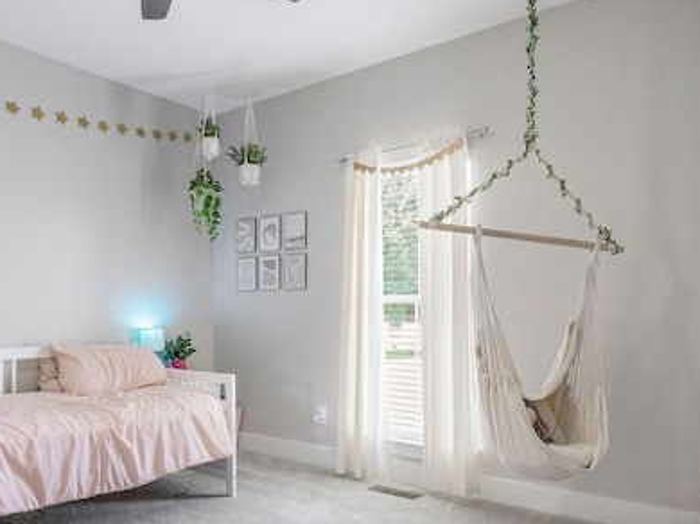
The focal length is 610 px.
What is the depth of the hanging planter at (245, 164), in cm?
416.4
